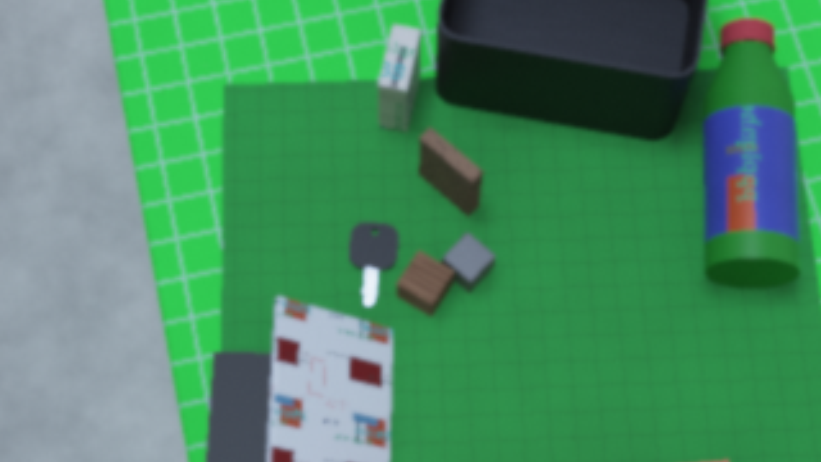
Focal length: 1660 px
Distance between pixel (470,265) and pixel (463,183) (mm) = 43
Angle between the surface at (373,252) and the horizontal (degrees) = 1
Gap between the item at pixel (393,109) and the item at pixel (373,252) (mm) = 56
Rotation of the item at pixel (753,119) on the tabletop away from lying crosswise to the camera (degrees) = 86
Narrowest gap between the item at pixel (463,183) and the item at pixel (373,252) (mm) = 32
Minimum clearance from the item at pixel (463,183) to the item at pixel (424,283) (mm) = 37
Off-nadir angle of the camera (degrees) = 21
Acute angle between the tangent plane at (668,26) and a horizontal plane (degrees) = 0
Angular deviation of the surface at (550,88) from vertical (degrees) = 0
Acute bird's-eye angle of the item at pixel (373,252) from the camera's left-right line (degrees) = 85
